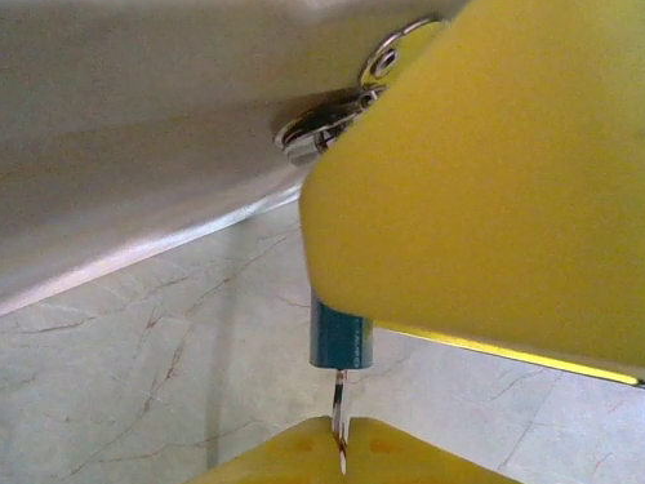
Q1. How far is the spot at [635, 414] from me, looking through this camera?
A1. Around 213mm.

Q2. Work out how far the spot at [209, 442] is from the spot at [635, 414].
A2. Estimated: 194mm.

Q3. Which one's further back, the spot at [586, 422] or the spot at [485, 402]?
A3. That's the spot at [586, 422].

